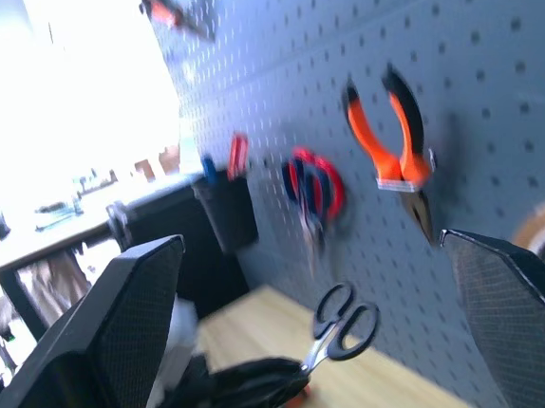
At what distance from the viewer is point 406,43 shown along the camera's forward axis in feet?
0.890

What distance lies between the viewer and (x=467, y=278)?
0.094 metres

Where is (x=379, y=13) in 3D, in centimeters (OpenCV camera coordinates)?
(8.0, -14.3, 28.2)

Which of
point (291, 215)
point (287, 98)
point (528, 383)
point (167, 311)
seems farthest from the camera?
point (291, 215)

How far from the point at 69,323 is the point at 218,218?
468 millimetres

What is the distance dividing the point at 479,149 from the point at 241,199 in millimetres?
347

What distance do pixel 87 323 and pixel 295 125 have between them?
15.34 inches

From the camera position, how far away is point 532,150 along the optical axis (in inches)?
8.90

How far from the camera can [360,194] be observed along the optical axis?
38.4 centimetres

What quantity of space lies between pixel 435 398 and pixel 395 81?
33.5 centimetres

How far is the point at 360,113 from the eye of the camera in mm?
277

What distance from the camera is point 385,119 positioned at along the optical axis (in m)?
0.315

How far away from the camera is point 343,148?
0.377 m

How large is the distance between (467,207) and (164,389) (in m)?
0.255

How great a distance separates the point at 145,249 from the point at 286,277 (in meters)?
0.565

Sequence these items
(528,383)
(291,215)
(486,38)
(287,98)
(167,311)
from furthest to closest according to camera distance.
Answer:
(291,215) > (287,98) > (486,38) > (167,311) > (528,383)

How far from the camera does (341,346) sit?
28.2 centimetres

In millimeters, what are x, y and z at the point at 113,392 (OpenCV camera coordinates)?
(-28, 33, 64)

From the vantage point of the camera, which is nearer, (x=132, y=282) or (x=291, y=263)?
(x=132, y=282)

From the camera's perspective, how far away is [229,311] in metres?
0.705

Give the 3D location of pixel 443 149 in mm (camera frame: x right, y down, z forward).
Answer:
(128, -41, 278)

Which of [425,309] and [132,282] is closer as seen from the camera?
[132,282]
